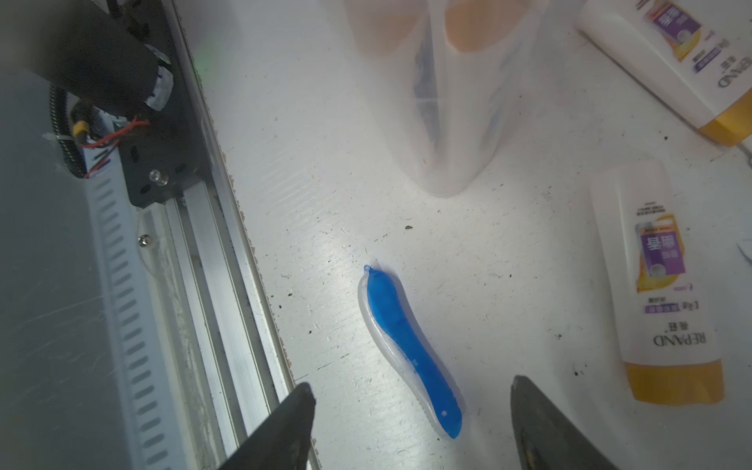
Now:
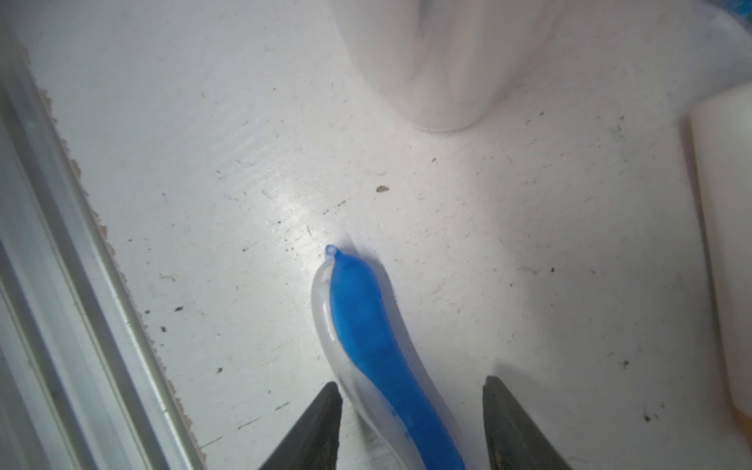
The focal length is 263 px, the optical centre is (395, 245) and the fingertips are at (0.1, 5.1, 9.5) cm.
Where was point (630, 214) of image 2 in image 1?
[558, 242]
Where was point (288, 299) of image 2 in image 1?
[352, 290]
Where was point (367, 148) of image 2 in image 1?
[400, 204]
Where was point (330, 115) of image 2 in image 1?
[380, 187]
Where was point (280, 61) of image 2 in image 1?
[355, 159]
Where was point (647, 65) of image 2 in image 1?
[564, 157]
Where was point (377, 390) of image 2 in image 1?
[398, 347]
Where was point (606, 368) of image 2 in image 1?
[546, 339]
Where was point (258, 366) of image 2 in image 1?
[332, 330]
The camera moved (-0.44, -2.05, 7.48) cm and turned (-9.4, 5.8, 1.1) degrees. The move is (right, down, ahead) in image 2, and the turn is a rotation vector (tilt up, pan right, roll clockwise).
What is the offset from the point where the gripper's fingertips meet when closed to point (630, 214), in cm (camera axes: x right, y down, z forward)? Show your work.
In image 1: (558, 242)
Lens distortion: small
Corrected for the turn = (558, 242) rotated by (9.4, -5.8, -1.1) degrees = (525, 197)
Disparity in x = 525 - 630 = -105 px
Pixels from centre = 525 - 395 = 130 px
Depth = (focal length * move right - pixels from centre * move ahead) / disparity = (263 * (-0.44) - 130 * 7.48) / (-105) = (-115.72 - 972.4) / (-105) = -1088.12 / (-105) = 10.4 cm
Right of the camera = (x - centre x) * depth / focal length = (630 - 395) * 10.4 / 263 = 9.3 cm
Down from the camera = (y - centre y) * depth / focal length = (214 - 245) * 10.4 / 263 = -1.2 cm
From the fingertips = (right, down, depth) - fingertips = (9.3, -1.2, 10.4) - (0.1, 5.1, 9.5) = (9.2, -6.3, 0.9) cm
Between the fingers? no
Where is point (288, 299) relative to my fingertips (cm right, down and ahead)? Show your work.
In image 1: (352, 290)
Lens distortion: small
Corrected for the turn = (352, 290) rotated by (9.4, -5.8, -1.1) degrees = (325, 248)
Disparity in y = 248 - 299 = -51 px
Pixels from centre = 248 - 245 = 3 px
Depth = (focal length * move down - pixels from centre * move ahead) / disparity = (263 * (-2.05) - 3 * 7.48) / (-51) = (-539.15 - 22.44) / (-51) = -561.59 / (-51) = 11.0 cm
Right of the camera ~ -4.5 cm
Down from the camera ~ 2.1 cm
From the fingertips = (right, down, depth) - fingertips = (-4.5, 2.1, 11.0) - (0.1, 5.1, 9.5) = (-4.6, -3.0, 1.5) cm
Between the fingers? no
